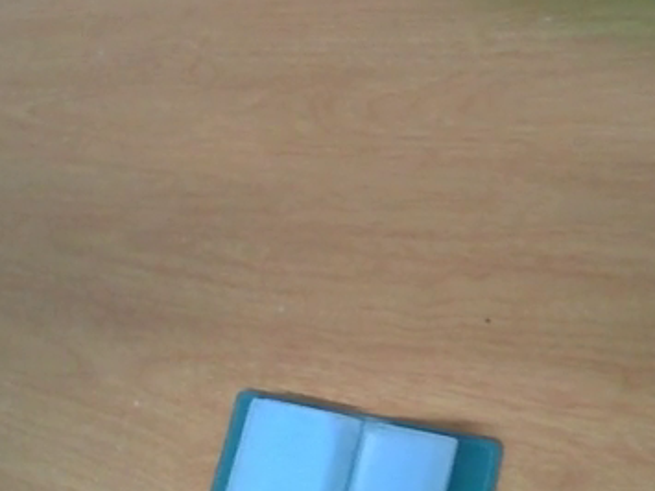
I need the depth offset of the point at (233, 336) relative to the point at (572, 235), please.
A: 108 mm B: 76 mm C: 153 mm D: 217 mm
-> B
Order the point at (393, 69) and the point at (574, 203) by distance to the camera: which is closest?
A: the point at (574, 203) B: the point at (393, 69)
-> A
Depth reading at the point at (355, 357)?
A: 631 mm B: 397 mm C: 1002 mm
-> B
What distance is the point at (559, 124) from the camera at?
A: 93 mm B: 394 mm C: 151 mm D: 244 mm
-> B
Find out if the point at (495, 161) is farther than 300 mm from the camera
A: No B: Yes
-> B
Any idea how far the point at (495, 161) is from the point at (559, 124)?
A: 11 mm B: 39 mm C: 21 mm D: 74 mm
-> B
Calculate the distance from the point at (574, 203) to the point at (393, 69).
A: 89 mm B: 155 mm
-> B
